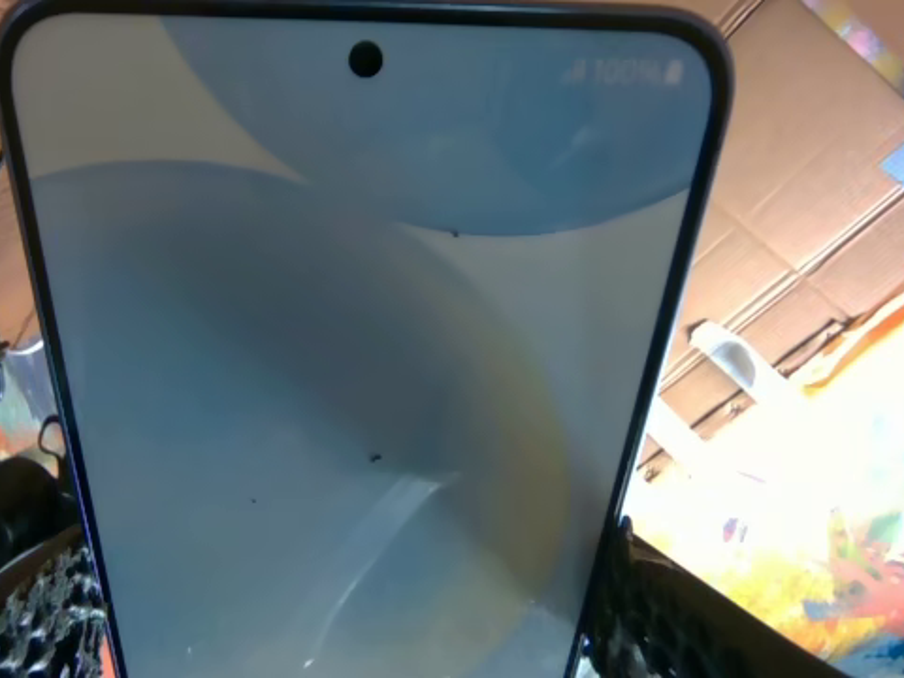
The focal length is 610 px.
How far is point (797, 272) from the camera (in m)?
0.84
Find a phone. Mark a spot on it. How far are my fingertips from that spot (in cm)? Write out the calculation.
Where the fingertips would meet: pixel (355, 556), depth ≈ 9.5 cm
Phone: pixel (362, 198), depth ≈ 6.6 cm
Forward = object depth − fingertip depth = 6.6 − 9.5 = -2.9 cm
Right of the fingertips ≈ 0.1 cm
Down from the fingertips ≈ -4.9 cm
Distance = √(forward² + right² + down²) = √((-2.9)² + 0.1² + (-4.9)²) = 5.7 cm
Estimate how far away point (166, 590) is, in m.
0.09
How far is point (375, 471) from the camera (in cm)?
8.0
